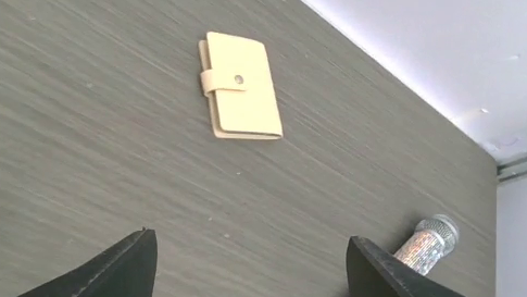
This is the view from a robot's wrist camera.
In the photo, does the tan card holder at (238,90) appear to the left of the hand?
yes

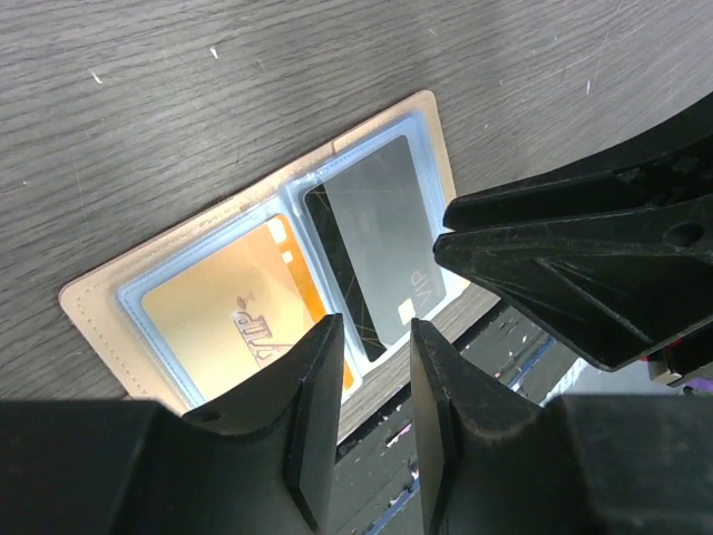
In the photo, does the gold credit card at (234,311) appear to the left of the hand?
yes

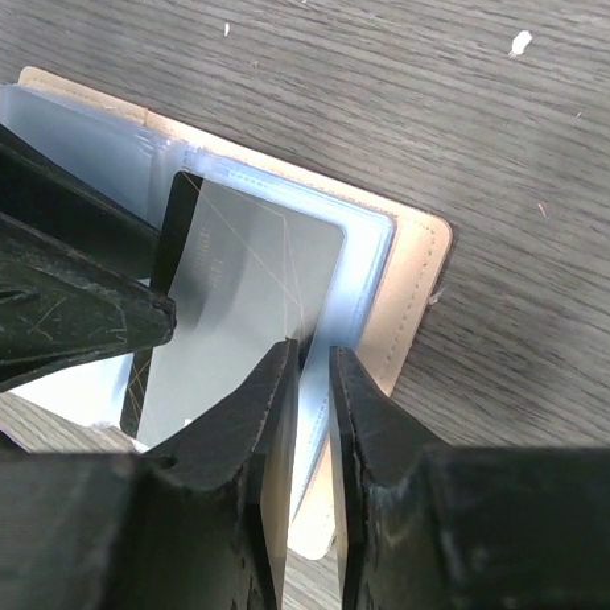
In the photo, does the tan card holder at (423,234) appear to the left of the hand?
no

